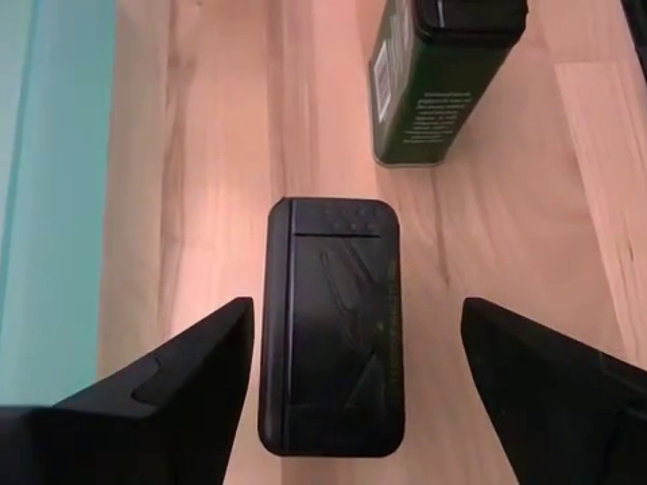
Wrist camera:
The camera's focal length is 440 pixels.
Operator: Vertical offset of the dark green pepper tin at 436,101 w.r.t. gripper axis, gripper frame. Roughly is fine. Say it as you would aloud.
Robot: up by fifty-one millimetres
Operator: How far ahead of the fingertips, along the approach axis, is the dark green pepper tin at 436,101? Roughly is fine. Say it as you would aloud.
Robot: sixty-one millimetres
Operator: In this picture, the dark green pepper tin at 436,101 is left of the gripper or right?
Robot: right
